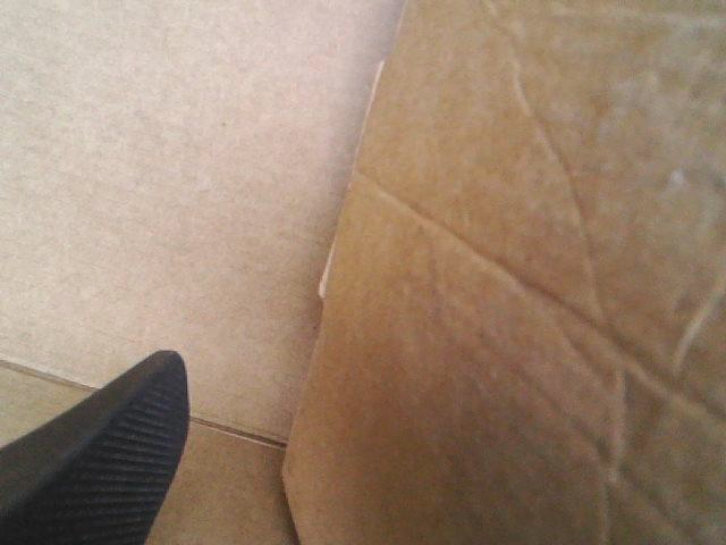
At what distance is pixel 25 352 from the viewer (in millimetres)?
187

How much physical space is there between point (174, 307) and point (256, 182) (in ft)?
0.160

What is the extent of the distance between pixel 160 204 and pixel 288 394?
0.070m

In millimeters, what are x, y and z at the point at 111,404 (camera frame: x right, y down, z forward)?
(-41, 26, 93)

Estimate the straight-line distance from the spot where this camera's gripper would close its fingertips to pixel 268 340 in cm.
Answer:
6.0

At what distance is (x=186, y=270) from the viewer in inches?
6.79

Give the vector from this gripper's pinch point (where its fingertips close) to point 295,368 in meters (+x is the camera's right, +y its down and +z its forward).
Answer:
(-0.022, 0.006, 0.053)

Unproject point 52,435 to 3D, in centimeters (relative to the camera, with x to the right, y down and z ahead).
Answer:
(-4.6, 2.8, 8.4)

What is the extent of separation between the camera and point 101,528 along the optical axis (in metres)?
0.086

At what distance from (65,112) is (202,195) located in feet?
0.152

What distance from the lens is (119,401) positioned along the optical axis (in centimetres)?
9.4

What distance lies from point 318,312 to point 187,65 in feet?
0.262

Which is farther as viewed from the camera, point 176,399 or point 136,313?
point 136,313

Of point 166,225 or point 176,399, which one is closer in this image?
point 176,399

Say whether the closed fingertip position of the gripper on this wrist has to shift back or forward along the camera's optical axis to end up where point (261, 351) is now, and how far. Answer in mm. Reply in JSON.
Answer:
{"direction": "forward", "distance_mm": 53}

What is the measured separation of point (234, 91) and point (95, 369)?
0.102m

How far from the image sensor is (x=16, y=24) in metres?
0.161

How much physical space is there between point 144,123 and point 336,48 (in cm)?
6.0

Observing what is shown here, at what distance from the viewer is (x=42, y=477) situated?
7.2 centimetres

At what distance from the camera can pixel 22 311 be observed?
184mm

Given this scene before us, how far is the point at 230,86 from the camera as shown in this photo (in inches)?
6.19

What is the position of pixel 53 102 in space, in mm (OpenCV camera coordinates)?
(-90, -42, 165)

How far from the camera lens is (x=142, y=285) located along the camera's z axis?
0.576 ft
